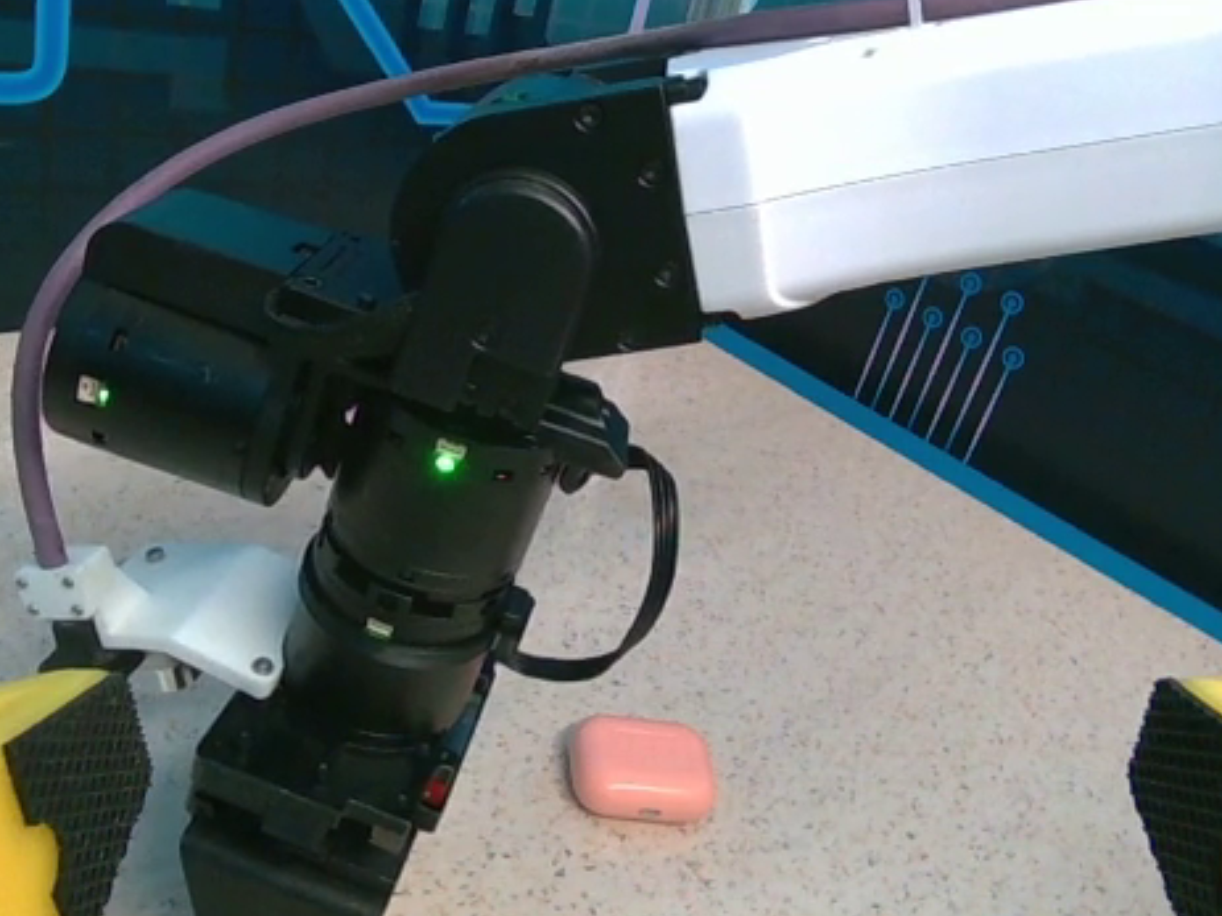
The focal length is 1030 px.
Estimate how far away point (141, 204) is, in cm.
25.5
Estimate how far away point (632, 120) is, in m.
0.212
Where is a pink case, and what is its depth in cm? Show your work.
Location: (637, 769)
Edges: (569, 762), (713, 776)
Span in pixels = sqrt((713 - 569)^2 + (776 - 762)^2) = 145 px
True span: about 5.9 cm
Distance = focal length * true span / span in pixels = 1030 * 5.9 / 145 = 41.9 cm
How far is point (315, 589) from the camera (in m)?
0.277
